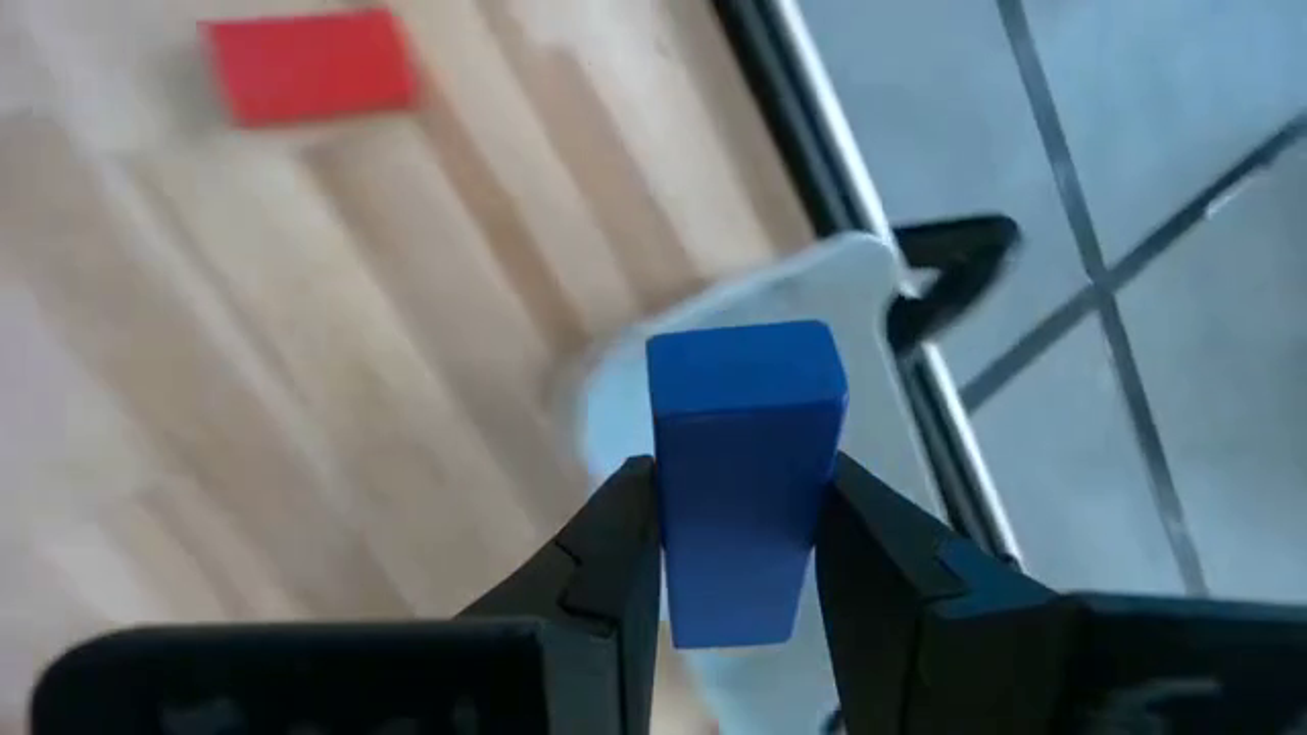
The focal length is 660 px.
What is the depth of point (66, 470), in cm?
21.8
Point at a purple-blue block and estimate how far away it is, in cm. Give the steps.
Pixel: (746, 380)
Edge pixels: (659, 492), (830, 479)
Size in the image = sqrt((830 - 659)**2 + (492 - 479)**2) = 171 px
True size ~ 2.3 cm
Depth = focal length * true size / size in the image = 660 * 2.3 / 171 = 8.9 cm
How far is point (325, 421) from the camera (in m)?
0.250
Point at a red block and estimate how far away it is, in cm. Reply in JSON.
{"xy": [311, 68], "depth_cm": 22.4}
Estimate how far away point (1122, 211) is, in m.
1.774
